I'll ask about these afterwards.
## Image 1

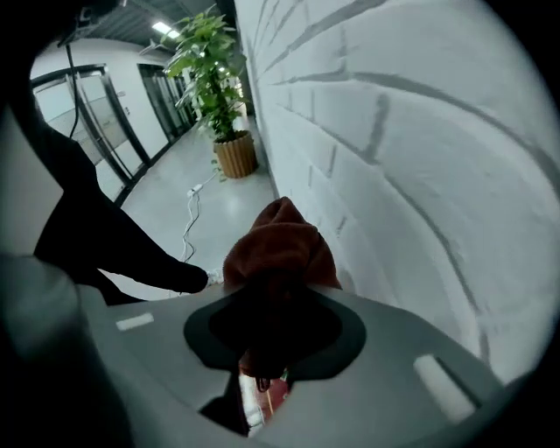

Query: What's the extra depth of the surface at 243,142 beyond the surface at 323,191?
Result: 0.807 m
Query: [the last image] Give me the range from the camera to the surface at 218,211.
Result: 1.005 m
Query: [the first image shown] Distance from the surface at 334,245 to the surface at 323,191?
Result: 0.086 m
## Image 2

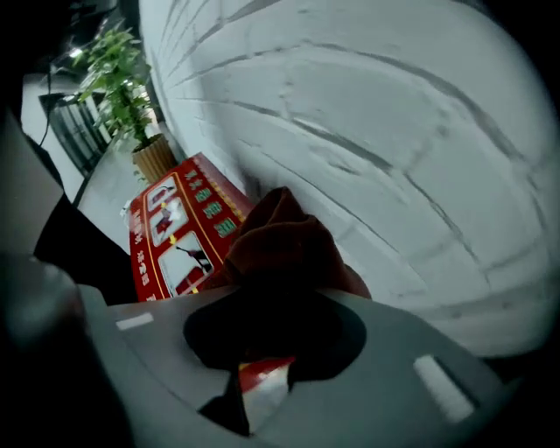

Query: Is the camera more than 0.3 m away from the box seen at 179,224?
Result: Nope
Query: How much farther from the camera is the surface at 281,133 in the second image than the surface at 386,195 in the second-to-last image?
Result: 0.046 m
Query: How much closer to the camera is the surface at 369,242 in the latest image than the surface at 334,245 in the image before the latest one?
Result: 0.071 m
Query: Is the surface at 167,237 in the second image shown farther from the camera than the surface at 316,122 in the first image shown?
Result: Nope
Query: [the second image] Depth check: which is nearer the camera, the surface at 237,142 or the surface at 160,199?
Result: The surface at 160,199
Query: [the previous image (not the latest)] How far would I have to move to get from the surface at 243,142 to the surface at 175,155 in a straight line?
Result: 2.073 m
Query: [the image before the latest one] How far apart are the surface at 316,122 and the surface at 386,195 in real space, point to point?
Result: 0.141 m
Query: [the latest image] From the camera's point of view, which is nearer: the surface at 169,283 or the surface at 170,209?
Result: The surface at 169,283
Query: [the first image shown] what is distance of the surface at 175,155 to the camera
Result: 1.998 m
